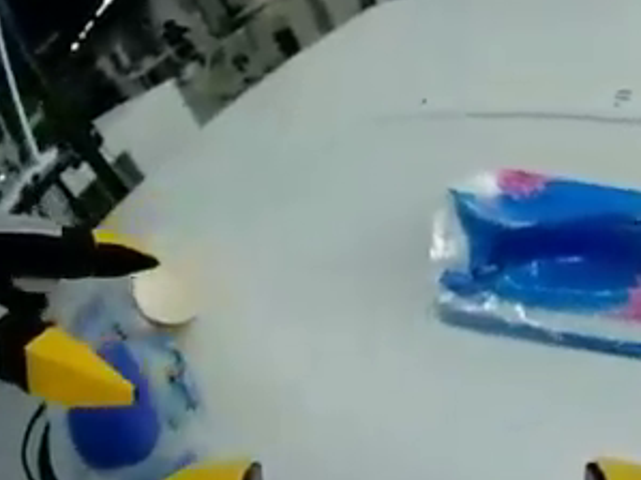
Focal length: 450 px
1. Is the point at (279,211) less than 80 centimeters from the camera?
yes
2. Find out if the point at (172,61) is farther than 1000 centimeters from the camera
no
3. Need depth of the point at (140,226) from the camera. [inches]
about 22.9 inches
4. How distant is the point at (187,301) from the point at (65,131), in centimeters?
about 58.7 centimeters
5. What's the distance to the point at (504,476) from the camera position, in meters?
about 0.148 meters
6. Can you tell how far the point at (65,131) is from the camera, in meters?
about 0.728 meters
